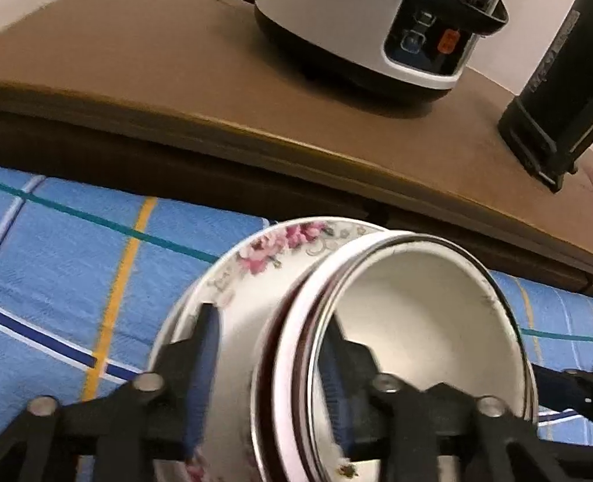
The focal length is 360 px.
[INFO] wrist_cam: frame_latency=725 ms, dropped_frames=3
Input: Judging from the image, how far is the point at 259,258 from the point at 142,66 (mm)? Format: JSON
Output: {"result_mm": 175}
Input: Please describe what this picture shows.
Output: A black gripper is in front of bowls and floral plates standing on edge on a blue checked cloth, with a brown wooden surface holding an appliance behind them.
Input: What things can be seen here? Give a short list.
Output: Bowls, plates, cloth, wooden surface, appliance, black object, gripper
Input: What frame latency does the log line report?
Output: 725 ms
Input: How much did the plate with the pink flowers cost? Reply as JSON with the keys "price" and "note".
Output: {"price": null, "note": "The price can't be told from the photo."}
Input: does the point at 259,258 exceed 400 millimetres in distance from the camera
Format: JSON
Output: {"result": false}
